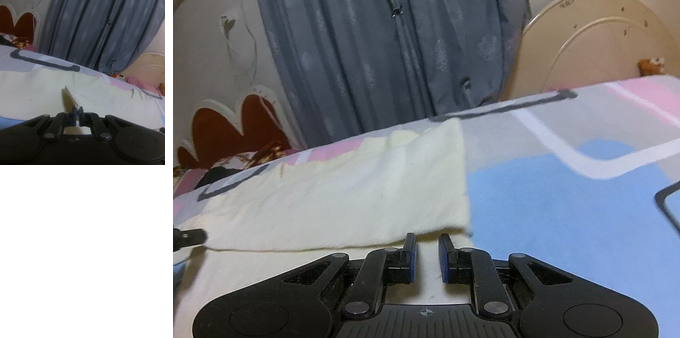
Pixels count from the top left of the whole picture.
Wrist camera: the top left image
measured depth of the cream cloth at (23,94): 16.7 cm
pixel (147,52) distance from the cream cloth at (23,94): 153.6 cm
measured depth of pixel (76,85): 23.9 cm
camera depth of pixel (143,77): 138.3 cm
